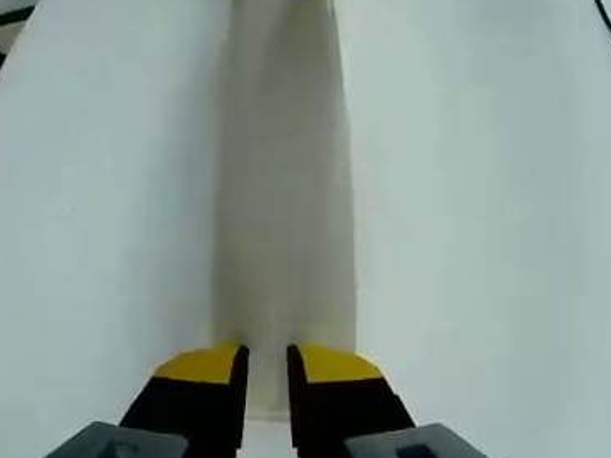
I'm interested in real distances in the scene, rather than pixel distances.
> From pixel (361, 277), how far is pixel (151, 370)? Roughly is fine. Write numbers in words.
one hundred nine millimetres
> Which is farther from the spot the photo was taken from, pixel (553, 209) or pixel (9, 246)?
pixel (553, 209)
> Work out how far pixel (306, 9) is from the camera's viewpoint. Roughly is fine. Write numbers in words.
one hundred fifty-seven millimetres
